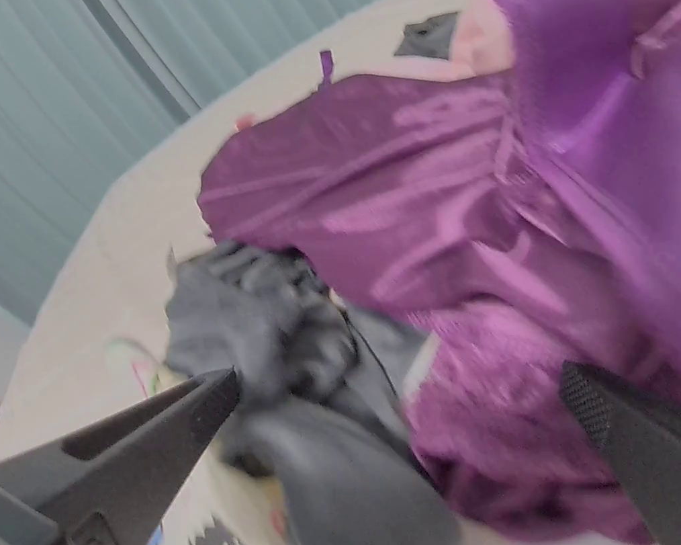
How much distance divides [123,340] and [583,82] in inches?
13.59

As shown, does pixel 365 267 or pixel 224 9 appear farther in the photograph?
pixel 224 9

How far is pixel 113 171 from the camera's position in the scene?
128.1 centimetres

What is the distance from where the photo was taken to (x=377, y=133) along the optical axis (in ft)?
0.415

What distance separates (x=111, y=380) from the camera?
0.835 ft

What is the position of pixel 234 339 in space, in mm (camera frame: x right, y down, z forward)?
(-39, 25, 129)

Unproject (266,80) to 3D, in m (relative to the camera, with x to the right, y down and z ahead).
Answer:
(-0.167, -0.397, 0.665)

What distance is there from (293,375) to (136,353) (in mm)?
194

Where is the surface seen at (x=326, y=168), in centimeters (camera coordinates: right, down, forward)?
(-0.6, -4.2, 13.8)

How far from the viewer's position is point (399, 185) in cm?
11.0

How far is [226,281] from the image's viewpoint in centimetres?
16.4

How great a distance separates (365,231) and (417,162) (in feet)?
0.094

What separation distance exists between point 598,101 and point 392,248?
7.5 centimetres

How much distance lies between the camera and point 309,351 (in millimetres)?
132

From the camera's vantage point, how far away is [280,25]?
1031 millimetres

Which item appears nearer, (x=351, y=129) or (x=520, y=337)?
(x=520, y=337)

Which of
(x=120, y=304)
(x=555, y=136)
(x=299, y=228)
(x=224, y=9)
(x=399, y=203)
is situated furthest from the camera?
(x=224, y=9)

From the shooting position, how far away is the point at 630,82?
0.218ft

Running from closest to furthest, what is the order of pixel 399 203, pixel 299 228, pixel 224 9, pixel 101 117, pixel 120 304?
pixel 399 203 < pixel 299 228 < pixel 120 304 < pixel 224 9 < pixel 101 117

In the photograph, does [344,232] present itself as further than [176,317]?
No

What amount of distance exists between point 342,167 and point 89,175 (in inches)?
62.50

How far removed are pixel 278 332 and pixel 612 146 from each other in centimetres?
12.0

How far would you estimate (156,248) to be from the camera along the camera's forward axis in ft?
1.210
